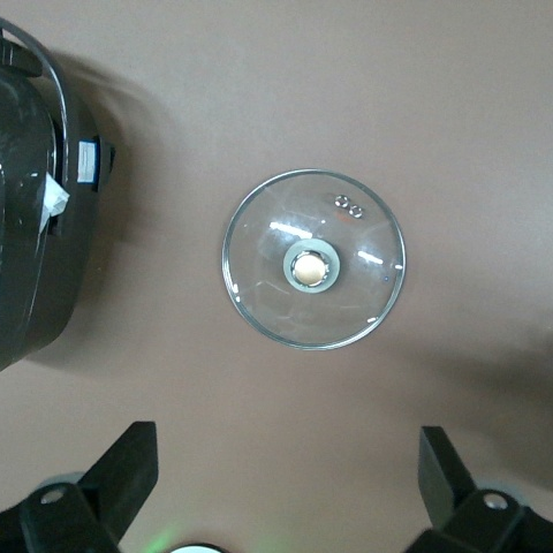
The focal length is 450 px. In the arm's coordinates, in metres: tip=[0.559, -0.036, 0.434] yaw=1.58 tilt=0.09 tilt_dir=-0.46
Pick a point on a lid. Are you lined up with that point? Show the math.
Lid: at (315, 256)
Going straight down, the gripper lands at: (322, 278)
Offset right in the image: about -0.008 m
Offset up in the image: about 0.026 m
Image right, in the arm's axes = (cos(yaw), sin(yaw)) = (cos(1.58), sin(1.58)) = (-0.009, 1.000)
Image up, in the arm's axes = (-sin(yaw), cos(yaw)) = (-1.000, -0.009)
Move = offset right * image right + offset up * image up = -0.008 * (-0.009, 1.000) + 0.026 * (-1.000, -0.009) = (-0.026, -0.008) m
New position = tip + move = (0.559, -0.036) + (-0.026, -0.008) = (0.533, -0.044) m
Distance to move = sqrt((-0.026)^2 + (-0.008)^2) = 0.027 m
Lined up (within 0.02 m)? 0.027 >= 0.02, so no
